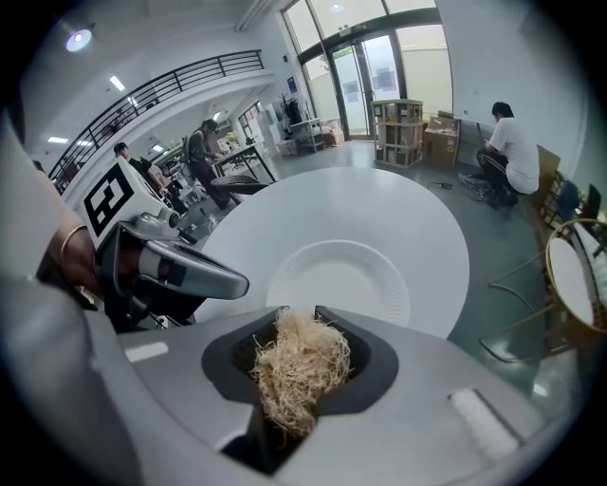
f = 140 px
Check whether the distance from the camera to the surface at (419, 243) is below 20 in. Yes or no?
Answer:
yes
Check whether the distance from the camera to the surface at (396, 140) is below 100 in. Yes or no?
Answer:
yes
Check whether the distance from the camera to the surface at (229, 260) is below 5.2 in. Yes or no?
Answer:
no
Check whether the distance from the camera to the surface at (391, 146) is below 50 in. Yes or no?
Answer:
no
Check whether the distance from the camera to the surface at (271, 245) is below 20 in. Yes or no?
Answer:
yes
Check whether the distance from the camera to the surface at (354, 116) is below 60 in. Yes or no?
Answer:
no
